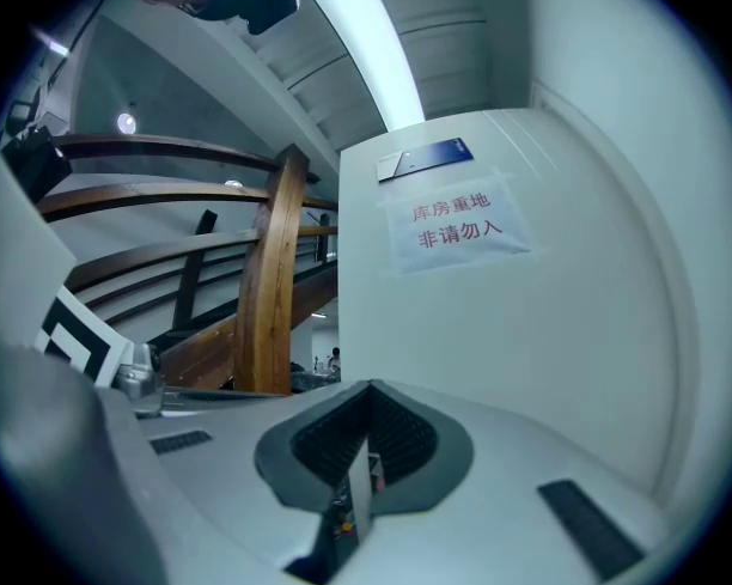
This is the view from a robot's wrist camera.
Depth to pixel (x=323, y=340), please. Roughly is fine. Reply in plain English.
Answer:
It's roughly 3583 millimetres from the lens.
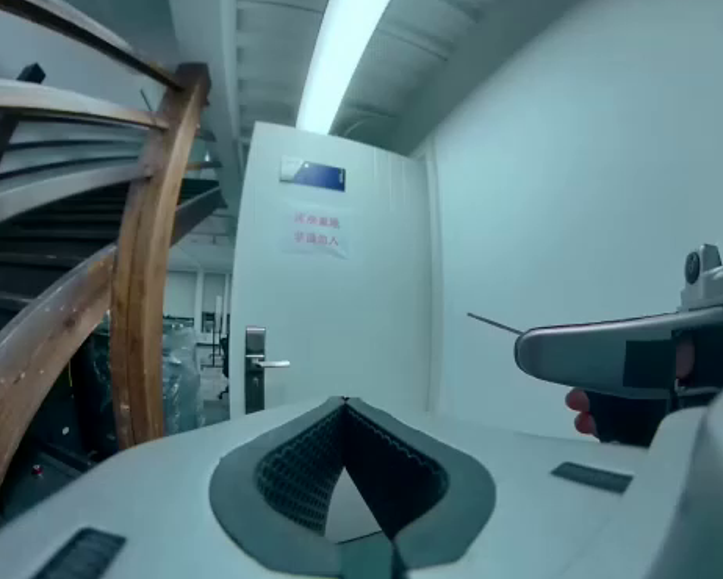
Depth to pixel (x=401, y=130), please. Roughly is fine. Reply in plain English.
Answer:
It's roughly 1358 millimetres from the lens.
